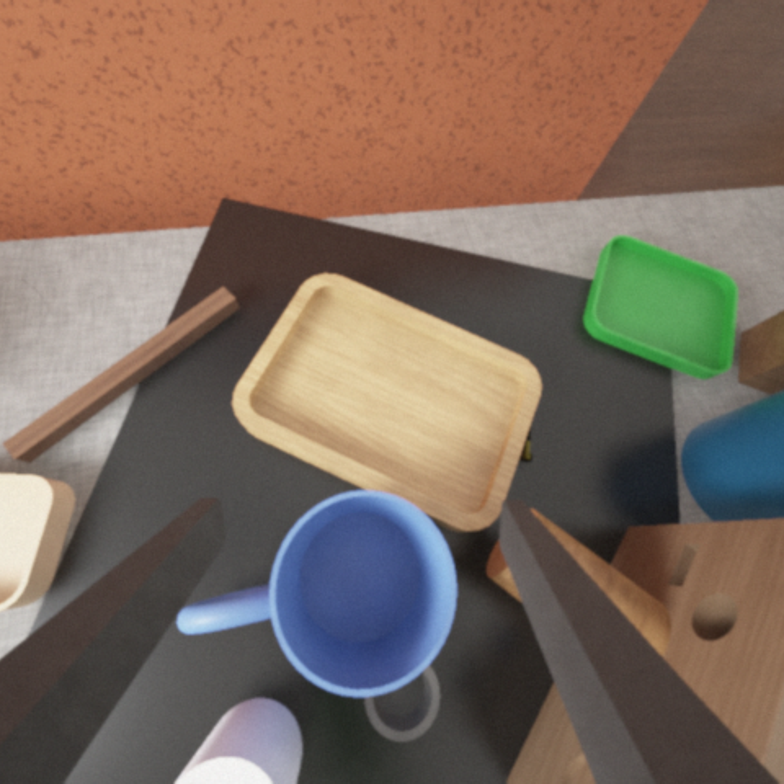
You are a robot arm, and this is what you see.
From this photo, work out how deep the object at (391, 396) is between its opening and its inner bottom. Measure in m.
0.01m
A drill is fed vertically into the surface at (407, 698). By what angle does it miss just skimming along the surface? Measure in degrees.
90°
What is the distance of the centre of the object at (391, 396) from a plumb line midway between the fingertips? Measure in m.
0.08m
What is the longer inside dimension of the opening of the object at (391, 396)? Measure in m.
0.14m
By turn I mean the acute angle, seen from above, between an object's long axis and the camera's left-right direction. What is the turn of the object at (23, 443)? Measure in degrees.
46°
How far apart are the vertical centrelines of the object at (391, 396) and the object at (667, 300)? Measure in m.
0.21m
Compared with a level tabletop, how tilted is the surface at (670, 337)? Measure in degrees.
0°
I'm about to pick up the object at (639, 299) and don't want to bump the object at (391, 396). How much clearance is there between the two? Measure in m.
0.06m
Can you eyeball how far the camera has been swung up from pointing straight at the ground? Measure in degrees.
21°
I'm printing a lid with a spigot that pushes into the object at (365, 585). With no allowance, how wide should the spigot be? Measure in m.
0.07m
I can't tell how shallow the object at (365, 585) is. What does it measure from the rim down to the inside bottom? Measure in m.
0.06m
